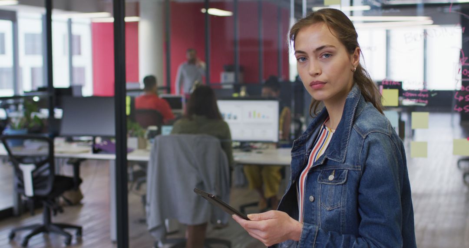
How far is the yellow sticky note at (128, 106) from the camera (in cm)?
374.4
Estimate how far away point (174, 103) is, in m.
3.785
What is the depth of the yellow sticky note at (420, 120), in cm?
287.1
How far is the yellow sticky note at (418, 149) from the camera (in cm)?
290.4
